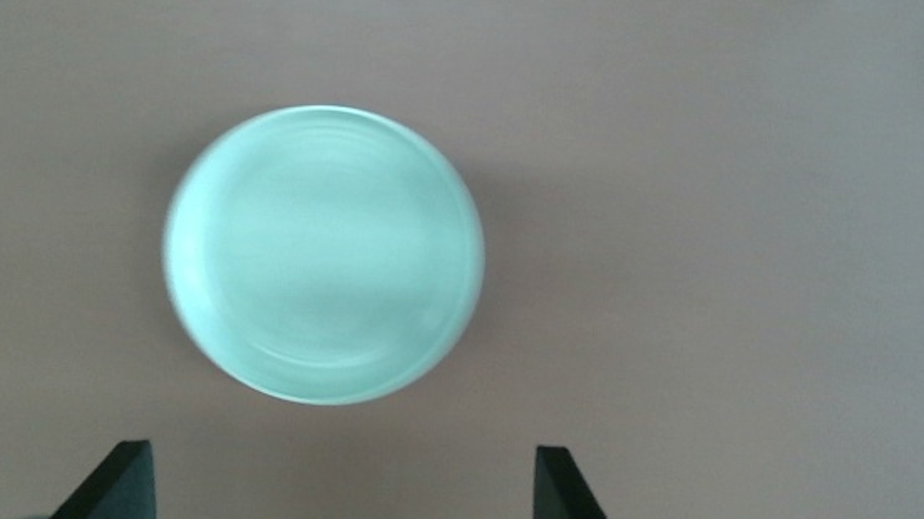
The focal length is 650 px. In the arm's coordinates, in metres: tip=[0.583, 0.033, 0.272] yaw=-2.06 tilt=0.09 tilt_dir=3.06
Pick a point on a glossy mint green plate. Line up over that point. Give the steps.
Glossy mint green plate: pixel (327, 258)
Spot straight below the gripper: (357, 234)
Gap right in the image ≈ -0.021 m
Gap up in the image ≈ -0.016 m
Image right, in the arm's axes = (cos(yaw), sin(yaw)) = (cos(-2.06), sin(-2.06)) = (-0.470, -0.883)
Image up, in the arm's axes = (-sin(yaw), cos(yaw)) = (0.883, -0.470)
Move = gap right * image right + gap up * image up = -0.021 * (-0.470, -0.883) + (-0.016) * (0.883, -0.470) = (-0.004, 0.026) m
Goal = tip + move = (0.583, 0.033) + (-0.004, 0.026) = (0.579, 0.059) m
Distance to move = sqrt((-0.004)^2 + 0.026^2) = 0.026 m
Lined up already (within 0.02 m)? 0.026 >= 0.02, so no
